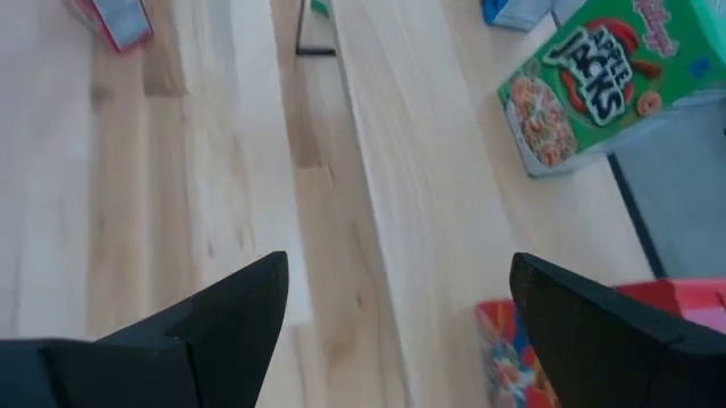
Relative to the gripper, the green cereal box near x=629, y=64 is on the right.
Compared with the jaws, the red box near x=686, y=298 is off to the right.
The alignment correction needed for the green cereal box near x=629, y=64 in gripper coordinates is 12.1 cm to the right and 5.9 cm up.
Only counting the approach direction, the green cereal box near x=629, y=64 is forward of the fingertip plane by 10.1 cm.
